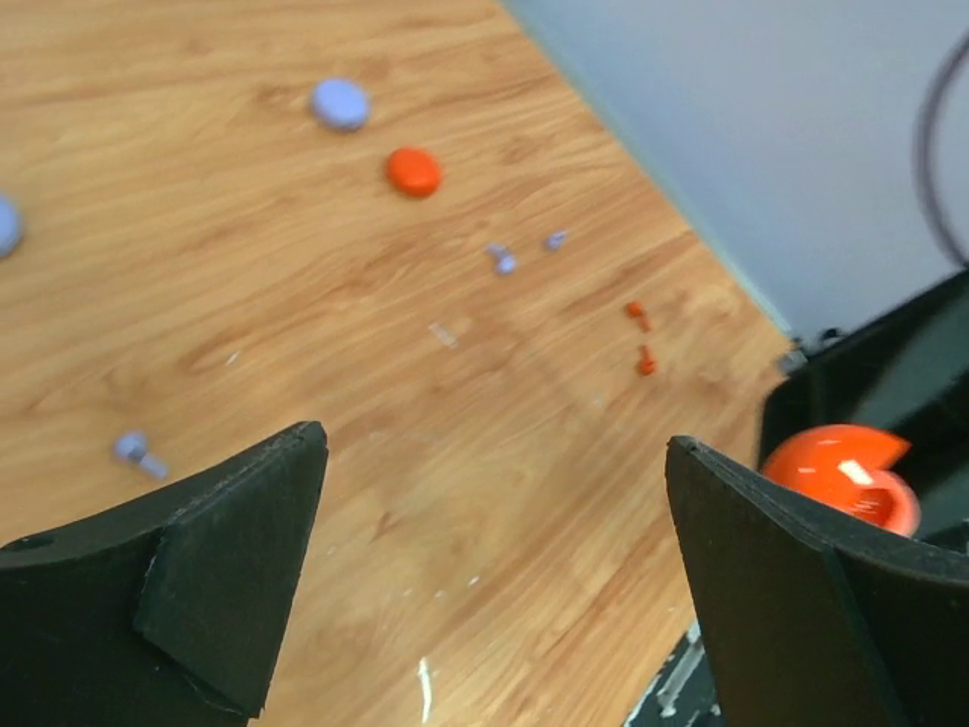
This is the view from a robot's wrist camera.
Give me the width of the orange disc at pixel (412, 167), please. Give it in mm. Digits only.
47

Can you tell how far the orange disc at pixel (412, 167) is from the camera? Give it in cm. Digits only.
51.3

